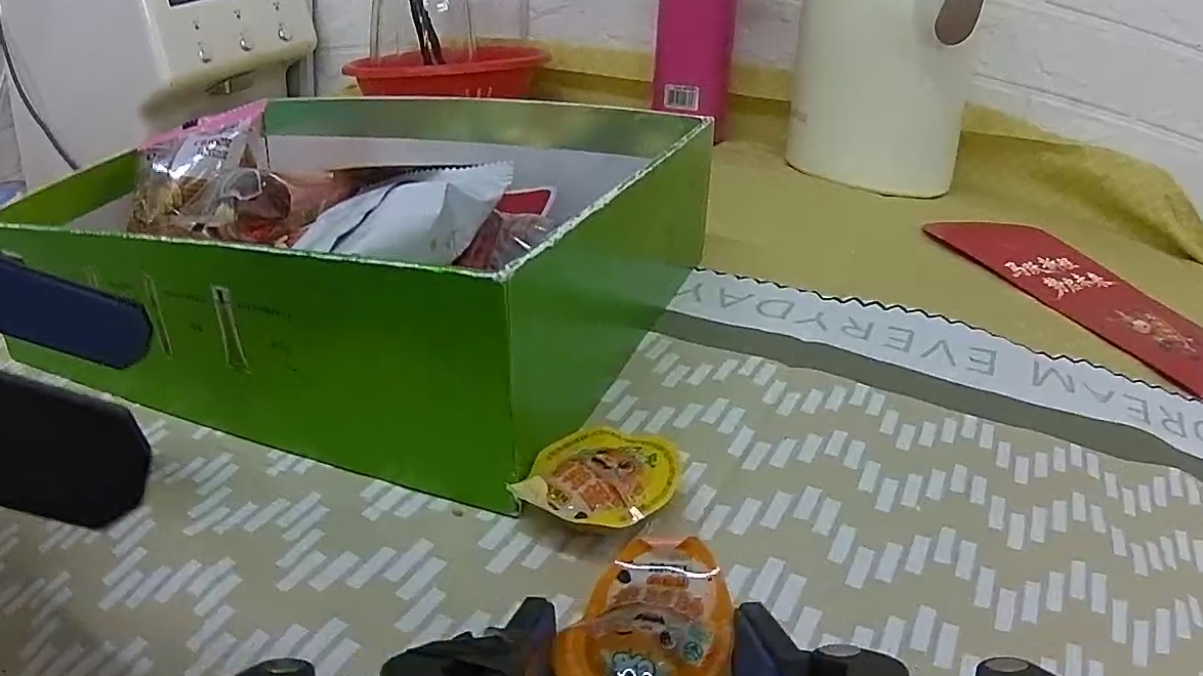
Q1. Depth to the green box, please.
1) 2 centimetres
2) 18 centimetres
3) 4 centimetres
4) 8 centimetres
A1. 2

Q2. Does a 2 centimetres opening suffice to grasp the snack pouch near [595, 477] across its width?
1) No
2) Yes
A2. 1

